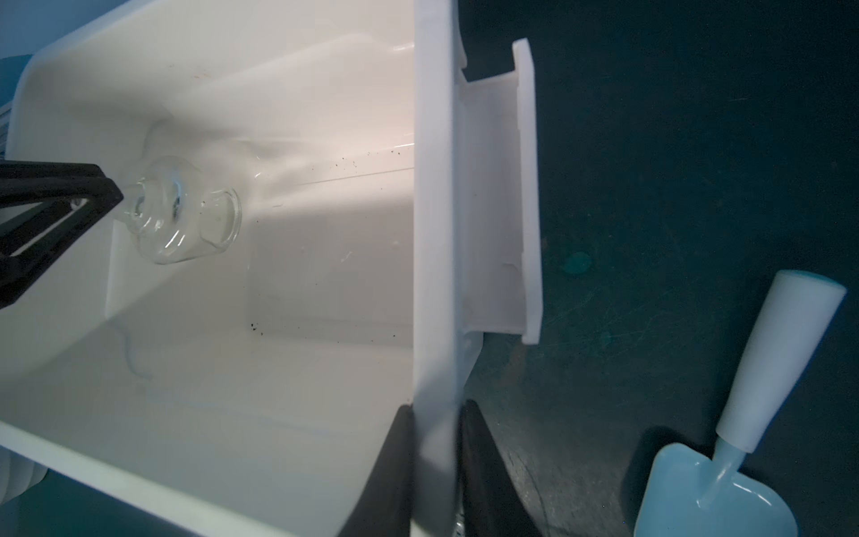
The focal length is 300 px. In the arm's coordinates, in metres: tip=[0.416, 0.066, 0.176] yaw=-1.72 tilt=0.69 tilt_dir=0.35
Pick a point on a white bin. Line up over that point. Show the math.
White bin: at (362, 252)
Where the gripper would land: (429, 417)
Gap right in the picture ≈ -0.133 m
Gap up in the picture ≈ 0.069 m
Picture right, in the arm's axes = (cos(yaw), sin(yaw)) = (cos(-1.72), sin(-1.72)) = (-0.149, -0.989)
Picture up, in the arm's axes = (-sin(yaw), cos(yaw)) = (0.989, -0.149)
Move = gap right × picture right + gap up × picture up = -0.133 × (-0.149, -0.989) + 0.069 × (0.989, -0.149) = (0.088, 0.121) m
New position = tip + move = (0.416, 0.066) + (0.088, 0.121) = (0.504, 0.187) m
Distance to move = √(0.088² + 0.121²) = 0.150 m
Lined up before moving (within 0.02 m)? 0.150 ≥ 0.02, so no
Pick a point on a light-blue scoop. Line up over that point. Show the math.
Light-blue scoop: at (702, 500)
Where the gripper would land: (429, 417)
Gap right in the picture ≈ 0.122 m
Gap up in the picture ≈ -0.089 m
Picture right, in the arm's axes = (cos(yaw), sin(yaw)) = (cos(-1.72), sin(-1.72)) = (-0.149, -0.989)
Picture up, in the arm's axes = (-sin(yaw), cos(yaw)) = (0.989, -0.149)
Move = gap right × picture right + gap up × picture up = 0.122 × (-0.149, -0.989) + (-0.089) × (0.989, -0.149) = (-0.106, -0.107) m
New position = tip + move = (0.416, 0.066) + (-0.106, -0.107) = (0.310, -0.041) m
Distance to move = √((-0.106)² + (-0.107)²) = 0.151 m
Lined up before moving (within 0.02 m)? 0.151 ≥ 0.02, so no
